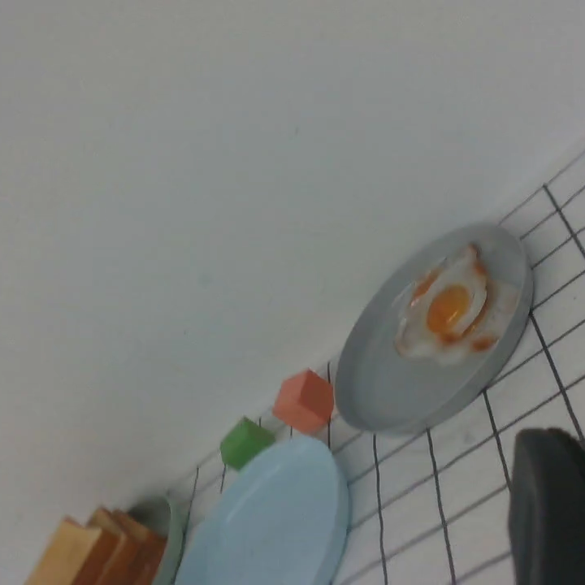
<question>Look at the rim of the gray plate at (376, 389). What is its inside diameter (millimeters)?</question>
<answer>170</answer>
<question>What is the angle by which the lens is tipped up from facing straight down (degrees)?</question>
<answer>70</answer>
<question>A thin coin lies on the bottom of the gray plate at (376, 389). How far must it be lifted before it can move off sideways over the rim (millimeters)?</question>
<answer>19</answer>
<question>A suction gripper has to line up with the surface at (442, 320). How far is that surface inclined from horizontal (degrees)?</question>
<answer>15</answer>
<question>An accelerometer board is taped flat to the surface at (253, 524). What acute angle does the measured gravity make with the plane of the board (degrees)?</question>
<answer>82</answer>
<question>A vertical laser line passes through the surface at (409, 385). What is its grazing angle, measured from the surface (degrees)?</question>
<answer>90</answer>
